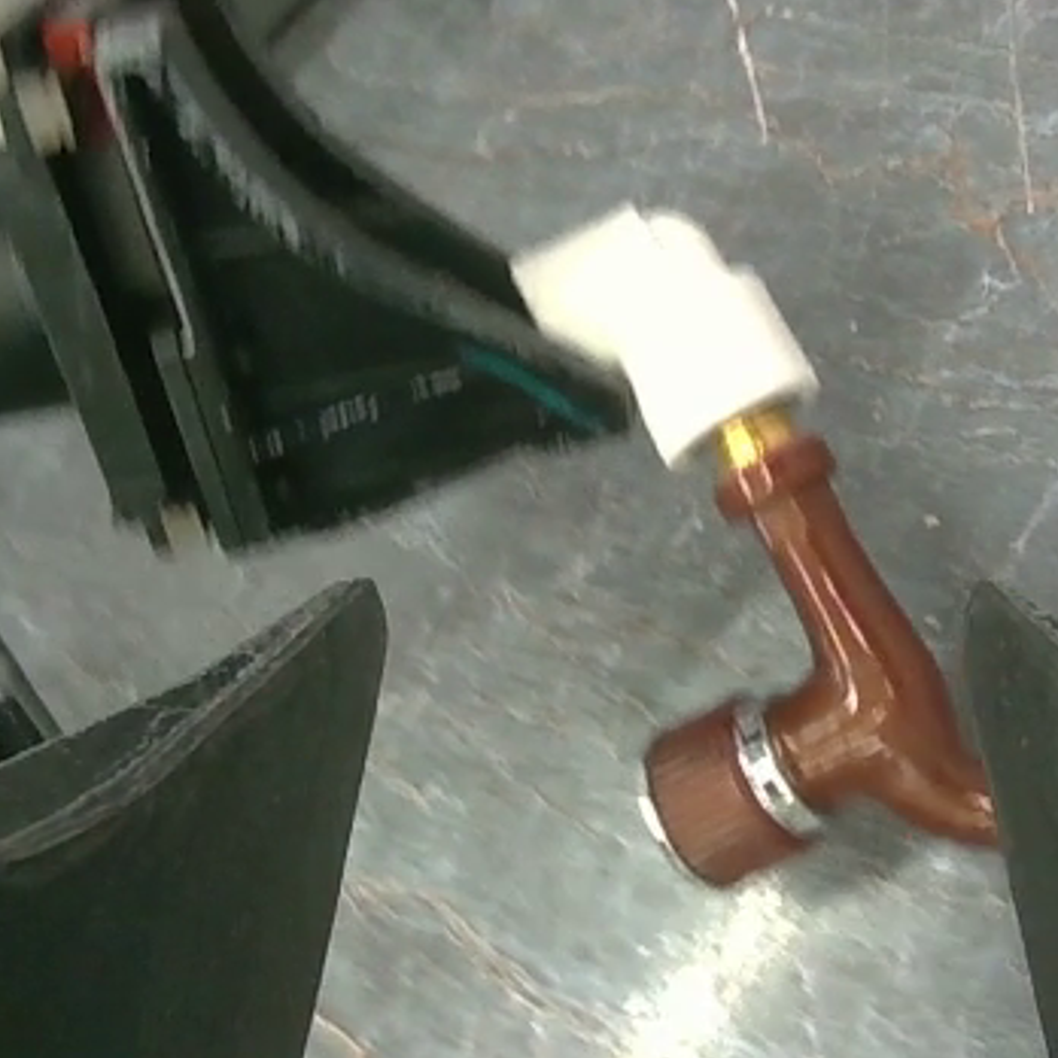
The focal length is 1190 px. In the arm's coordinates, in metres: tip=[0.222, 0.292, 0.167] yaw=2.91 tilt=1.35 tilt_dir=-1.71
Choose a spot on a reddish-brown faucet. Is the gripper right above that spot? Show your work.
Reddish-brown faucet: at (743, 779)
Going straight down, the gripper lands at: (877, 768)
Offset right in the image ~ -0.028 m
Offset up in the image ~ 0.000 m
Image right, in the arm's axes = (cos(yaw), sin(yaw)) = (cos(2.91), sin(2.91)) = (-0.973, 0.230)
Image up, in the arm's axes = (-sin(yaw), cos(yaw)) = (-0.230, -0.973)
Move = offset right * image right + offset up * image up = -0.028 * (-0.973, 0.230) + 0.000 * (-0.230, -0.973) = (0.027, -0.006) m
New position = tip + move = (0.222, 0.292) + (0.027, -0.006) = (0.249, 0.286) m
Length of the move = sqrt(0.027**2 + (-0.006)**2) = 0.028 m
Lined up (within 0.02 m)? 0.028 >= 0.02, so no
